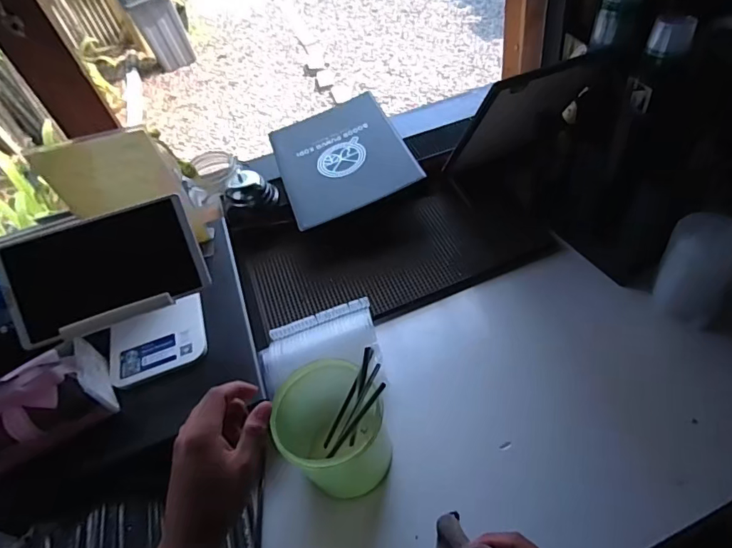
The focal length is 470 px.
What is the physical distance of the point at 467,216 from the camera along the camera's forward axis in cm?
85.9

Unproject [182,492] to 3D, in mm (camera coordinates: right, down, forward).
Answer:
(-150, 182, 410)

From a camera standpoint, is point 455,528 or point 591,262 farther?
point 591,262

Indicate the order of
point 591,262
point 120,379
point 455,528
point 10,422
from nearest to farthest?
point 455,528
point 10,422
point 120,379
point 591,262

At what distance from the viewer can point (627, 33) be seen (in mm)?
681

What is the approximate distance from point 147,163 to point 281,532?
503 millimetres

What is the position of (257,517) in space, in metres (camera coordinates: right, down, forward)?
(-0.128, 0.292, 0.582)

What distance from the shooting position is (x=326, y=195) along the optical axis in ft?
2.779

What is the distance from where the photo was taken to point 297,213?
0.833m

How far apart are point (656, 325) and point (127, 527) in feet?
2.368

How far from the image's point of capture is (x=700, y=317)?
0.630 meters

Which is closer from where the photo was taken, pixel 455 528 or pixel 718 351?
pixel 455 528

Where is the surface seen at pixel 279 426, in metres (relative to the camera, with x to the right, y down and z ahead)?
(-0.109, 0.197, 0.622)

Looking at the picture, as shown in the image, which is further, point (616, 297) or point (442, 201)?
point (442, 201)

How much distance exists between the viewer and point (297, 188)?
2.850 feet

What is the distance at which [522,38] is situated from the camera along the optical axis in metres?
0.820

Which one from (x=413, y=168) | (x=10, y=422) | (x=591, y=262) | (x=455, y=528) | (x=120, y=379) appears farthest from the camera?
(x=413, y=168)

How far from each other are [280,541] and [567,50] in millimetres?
853

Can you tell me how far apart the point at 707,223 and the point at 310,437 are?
602 millimetres

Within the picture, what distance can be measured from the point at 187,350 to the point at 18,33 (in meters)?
0.459

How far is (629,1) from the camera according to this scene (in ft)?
2.153

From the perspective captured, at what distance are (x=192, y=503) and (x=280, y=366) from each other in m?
0.239

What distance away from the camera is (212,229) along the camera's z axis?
2.620 feet
